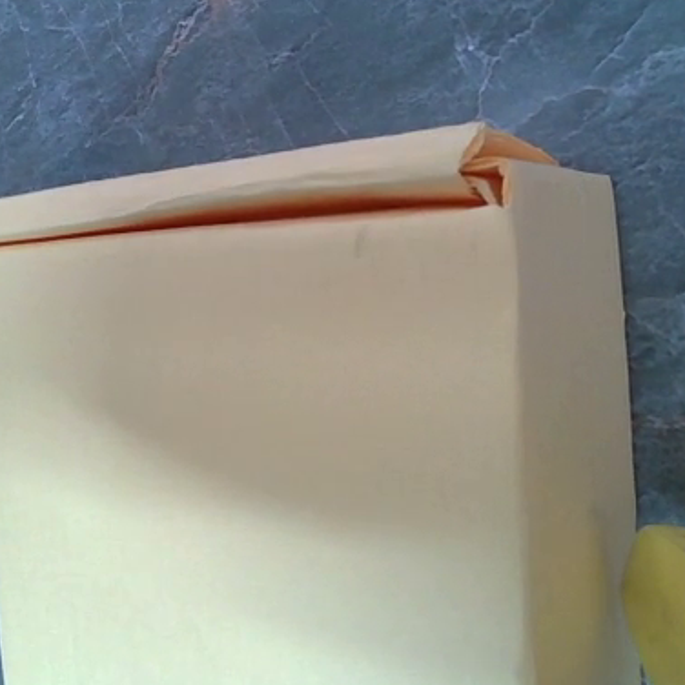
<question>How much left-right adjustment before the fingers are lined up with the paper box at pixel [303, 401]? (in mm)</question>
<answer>4 millimeters right</answer>
